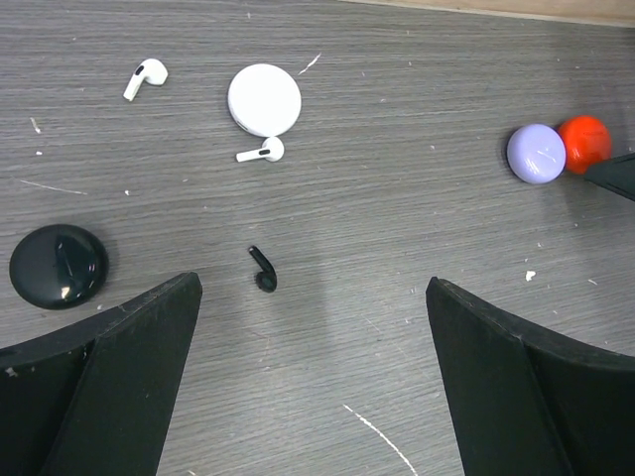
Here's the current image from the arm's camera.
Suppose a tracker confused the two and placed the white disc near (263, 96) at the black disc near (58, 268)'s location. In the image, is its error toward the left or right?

Left.

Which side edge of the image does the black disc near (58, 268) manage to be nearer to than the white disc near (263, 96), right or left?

Left.

